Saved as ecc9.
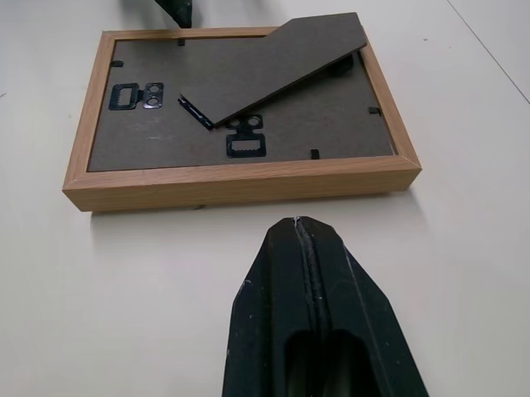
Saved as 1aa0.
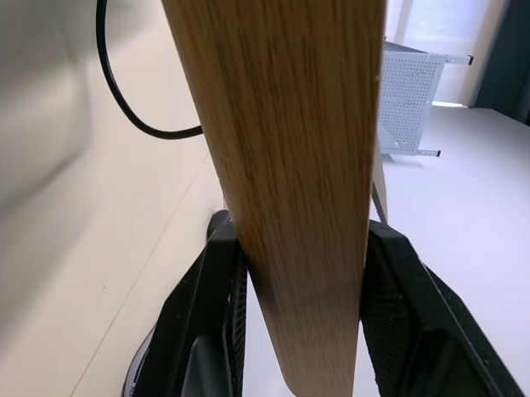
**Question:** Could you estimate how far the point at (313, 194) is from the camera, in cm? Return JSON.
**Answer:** {"value_cm": 6.3}

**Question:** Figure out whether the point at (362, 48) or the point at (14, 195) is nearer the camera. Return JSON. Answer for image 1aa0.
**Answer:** {"value": "point at (362, 48)"}

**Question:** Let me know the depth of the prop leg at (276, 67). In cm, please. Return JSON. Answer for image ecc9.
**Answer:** {"value_cm": 18.7}

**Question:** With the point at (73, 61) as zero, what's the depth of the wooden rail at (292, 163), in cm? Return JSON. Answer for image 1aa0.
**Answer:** {"value_cm": -15.9}

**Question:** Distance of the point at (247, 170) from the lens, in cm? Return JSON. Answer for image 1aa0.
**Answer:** {"value_cm": 6.2}

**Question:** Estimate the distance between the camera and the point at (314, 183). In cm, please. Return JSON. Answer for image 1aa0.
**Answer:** {"value_cm": 6.2}

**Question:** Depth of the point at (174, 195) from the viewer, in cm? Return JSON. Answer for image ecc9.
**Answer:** {"value_cm": 16.0}

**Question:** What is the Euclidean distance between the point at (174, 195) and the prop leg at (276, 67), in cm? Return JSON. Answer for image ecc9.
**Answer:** {"value_cm": 9.2}

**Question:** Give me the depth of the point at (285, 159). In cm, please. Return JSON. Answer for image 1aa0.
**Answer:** {"value_cm": 6.0}

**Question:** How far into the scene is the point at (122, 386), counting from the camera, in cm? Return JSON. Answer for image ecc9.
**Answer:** {"value_cm": 12.8}

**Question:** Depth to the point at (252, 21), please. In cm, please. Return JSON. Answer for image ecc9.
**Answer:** {"value_cm": 25.5}

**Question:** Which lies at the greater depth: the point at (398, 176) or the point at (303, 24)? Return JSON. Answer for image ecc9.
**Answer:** {"value": "point at (303, 24)"}

